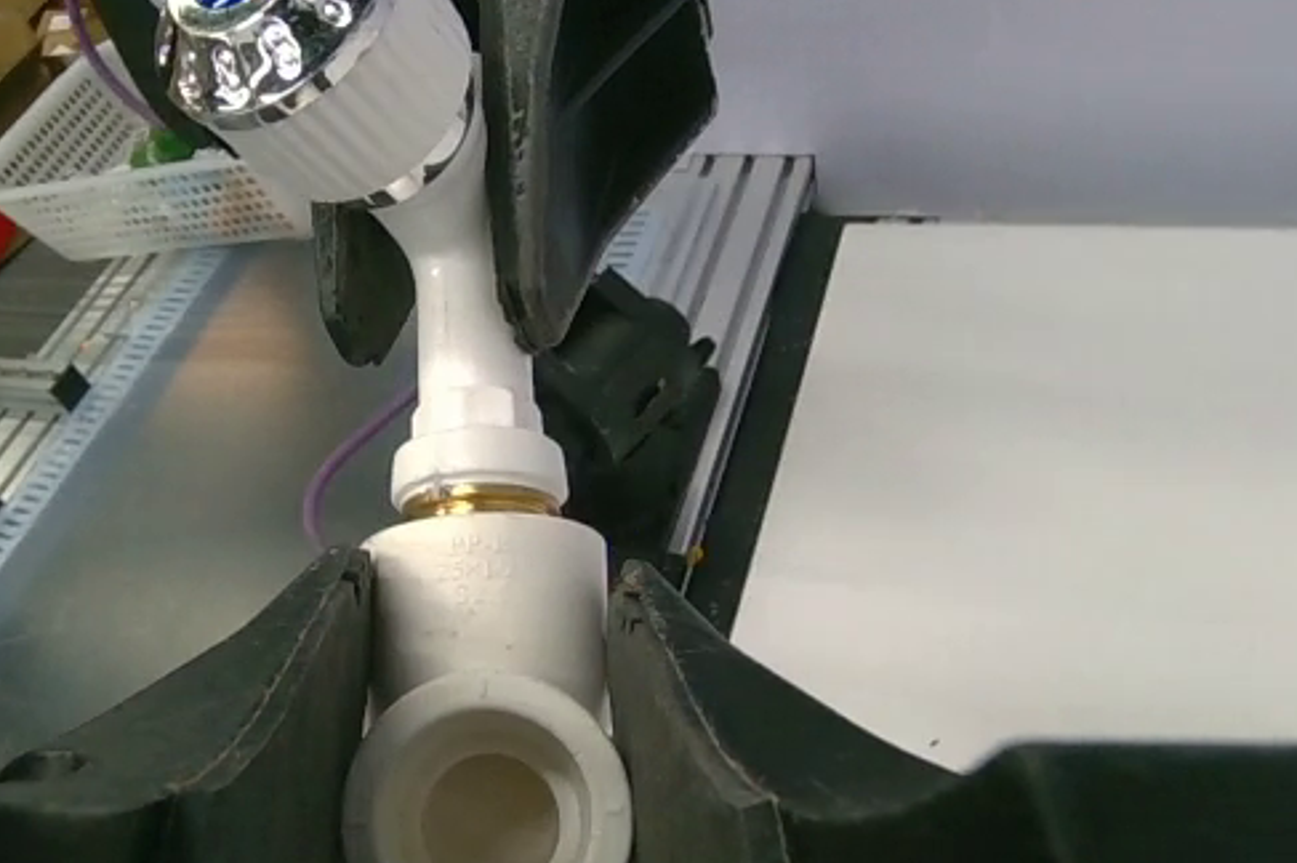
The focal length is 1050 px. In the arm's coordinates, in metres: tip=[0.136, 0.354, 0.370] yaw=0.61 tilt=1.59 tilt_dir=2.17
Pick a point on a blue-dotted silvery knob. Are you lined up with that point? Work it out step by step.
Blue-dotted silvery knob: pixel (312, 43)
Where the gripper would land if lowered vertically: (490, 574)
Offset right in the image: about -0.005 m
Offset up in the image: about 0.034 m
Image right, in the arm's axes = (cos(yaw), sin(yaw)) = (cos(0.61), sin(0.61)) = (0.820, 0.573)
Image up, in the arm's axes = (-sin(yaw), cos(yaw)) = (-0.573, 0.820)
Move = offset right * image right + offset up * image up = -0.005 * (0.820, 0.573) + 0.034 * (-0.573, 0.820) = (-0.024, 0.025) m
New position = tip + move = (0.136, 0.354) + (-0.024, 0.025) = (0.112, 0.379) m
Length of the move = sqrt((-0.024)^2 + 0.025^2) = 0.035 m
Lined up (within 0.02 m)? 0.035 >= 0.02, so no
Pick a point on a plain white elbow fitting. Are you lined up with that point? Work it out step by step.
Plain white elbow fitting: pixel (486, 789)
Where the gripper would land if lowered vertically: (490, 574)
Offset right in the image: about 0.000 m
Offset up in the image: about -0.032 m
Image right, in the arm's axes = (cos(yaw), sin(yaw)) = (cos(0.61), sin(0.61)) = (0.820, 0.573)
Image up, in the arm's axes = (-sin(yaw), cos(yaw)) = (-0.573, 0.820)
Move = offset right * image right + offset up * image up = 0.000 * (0.820, 0.573) + (-0.032) * (-0.573, 0.820) = (0.018, -0.026) m
New position = tip + move = (0.136, 0.354) + (0.018, -0.026) = (0.154, 0.328) m
Length of the move = sqrt(0.018^2 + (-0.026)^2) = 0.032 m
Lined up (within 0.02 m)? 0.032 >= 0.02, so no
